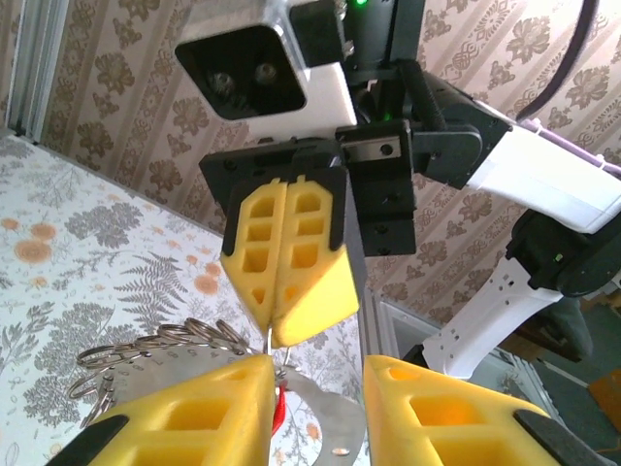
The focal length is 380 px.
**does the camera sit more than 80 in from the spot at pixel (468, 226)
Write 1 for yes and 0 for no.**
0

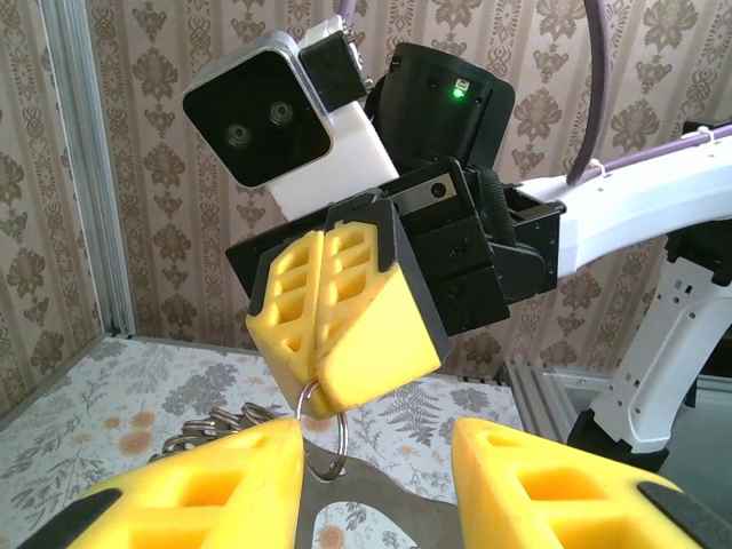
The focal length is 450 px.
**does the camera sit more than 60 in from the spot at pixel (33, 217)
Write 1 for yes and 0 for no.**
0

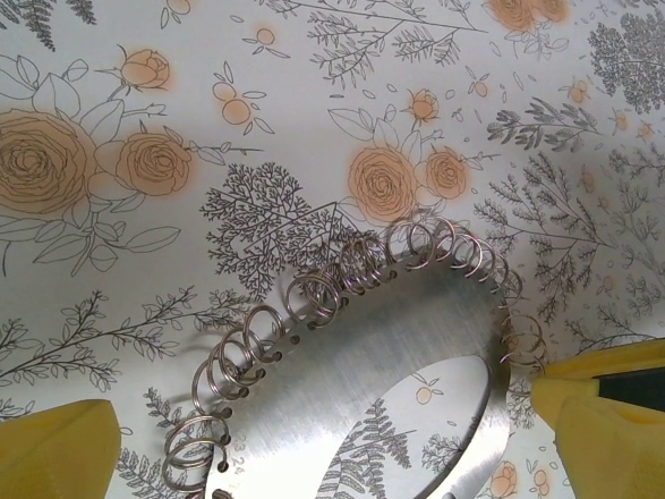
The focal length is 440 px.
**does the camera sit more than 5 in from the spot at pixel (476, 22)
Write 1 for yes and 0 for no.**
1

